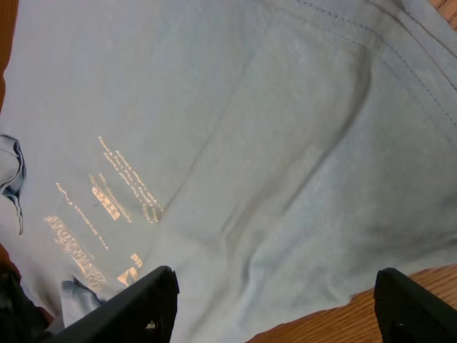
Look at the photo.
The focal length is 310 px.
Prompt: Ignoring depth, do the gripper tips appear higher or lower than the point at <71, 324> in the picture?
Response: The gripper tips are higher in the picture.

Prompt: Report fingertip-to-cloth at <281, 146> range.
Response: About 0.111 m straight-line.

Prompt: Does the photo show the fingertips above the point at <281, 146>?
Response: No.

